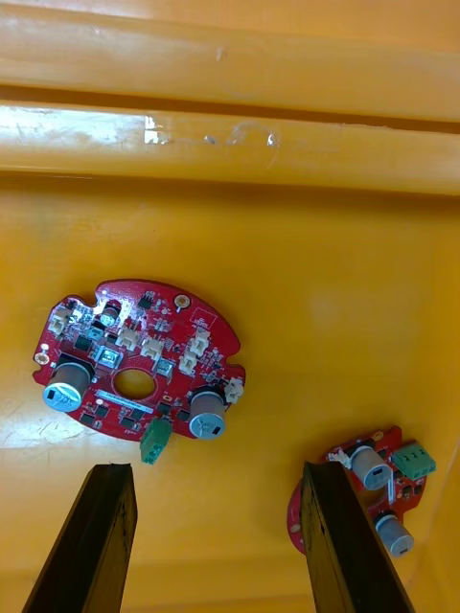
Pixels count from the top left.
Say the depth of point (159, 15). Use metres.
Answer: Roughly 0.132 m.
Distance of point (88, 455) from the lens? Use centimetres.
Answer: 19.3 cm, roughly.
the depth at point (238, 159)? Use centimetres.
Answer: Close to 9.2 cm.
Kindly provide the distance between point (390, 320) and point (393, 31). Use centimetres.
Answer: About 12.2 cm.
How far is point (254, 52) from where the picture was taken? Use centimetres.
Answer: It's roughly 8.5 cm from the lens.
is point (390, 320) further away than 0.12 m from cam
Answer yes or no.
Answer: yes
